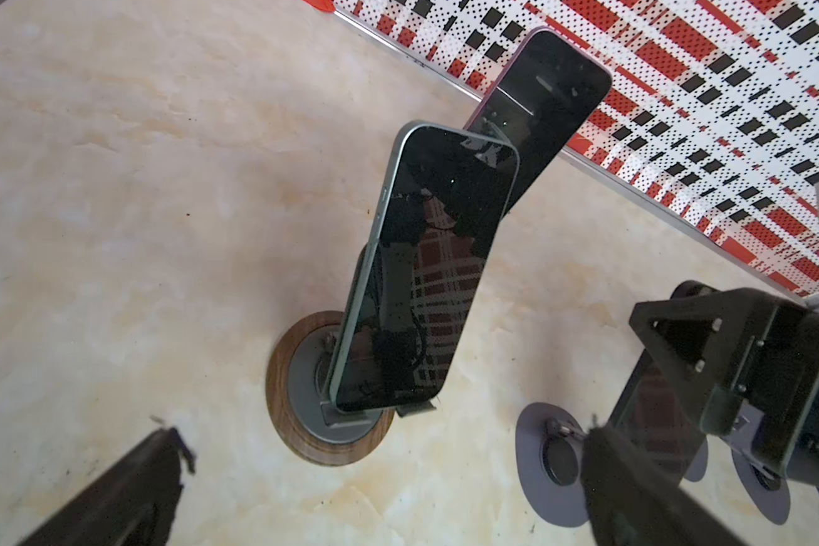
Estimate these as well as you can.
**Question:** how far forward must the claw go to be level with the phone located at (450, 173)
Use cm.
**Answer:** 12.3 centimetres

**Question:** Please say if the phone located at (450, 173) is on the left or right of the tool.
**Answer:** right

